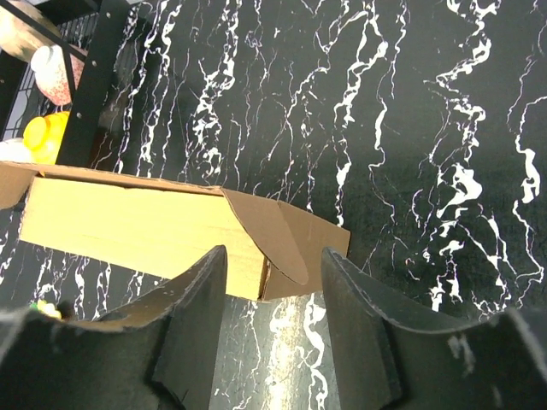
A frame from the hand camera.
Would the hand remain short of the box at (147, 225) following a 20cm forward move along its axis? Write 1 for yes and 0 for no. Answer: 0
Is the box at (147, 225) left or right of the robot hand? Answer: Left
